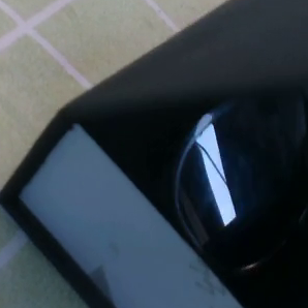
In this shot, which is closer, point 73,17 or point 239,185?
point 239,185

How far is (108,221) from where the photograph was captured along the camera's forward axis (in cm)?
12.1

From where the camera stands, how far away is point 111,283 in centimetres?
13.0

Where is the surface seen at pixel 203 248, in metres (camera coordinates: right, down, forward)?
(0.010, 0.020, 0.131)

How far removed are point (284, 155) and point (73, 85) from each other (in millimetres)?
58

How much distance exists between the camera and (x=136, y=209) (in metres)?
0.117

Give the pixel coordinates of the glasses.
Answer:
(244, 184)

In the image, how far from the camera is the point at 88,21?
181 mm

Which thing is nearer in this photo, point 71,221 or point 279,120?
point 71,221

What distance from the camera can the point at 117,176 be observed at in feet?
0.378

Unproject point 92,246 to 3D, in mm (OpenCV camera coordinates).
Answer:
(-13, 19, 127)

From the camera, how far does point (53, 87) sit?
0.533ft

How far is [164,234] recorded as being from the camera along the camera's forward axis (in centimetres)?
11.7

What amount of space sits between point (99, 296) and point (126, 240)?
0.020 meters

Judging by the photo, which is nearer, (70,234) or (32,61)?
(70,234)

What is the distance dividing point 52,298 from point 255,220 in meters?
0.048

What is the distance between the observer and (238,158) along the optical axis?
14.5cm
